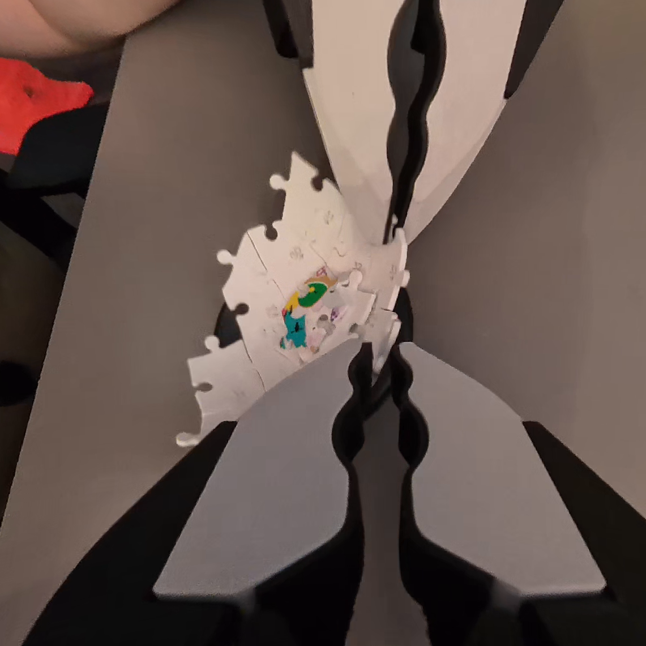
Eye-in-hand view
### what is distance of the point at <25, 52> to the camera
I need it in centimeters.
Approximately 37.1 cm.

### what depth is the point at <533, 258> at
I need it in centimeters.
17.0 cm or so.

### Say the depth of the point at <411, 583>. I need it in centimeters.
Estimated at 7.0 cm.

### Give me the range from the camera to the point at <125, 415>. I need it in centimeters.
Close to 21.9 cm.

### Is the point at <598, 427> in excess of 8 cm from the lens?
Yes

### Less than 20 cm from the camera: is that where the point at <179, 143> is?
No

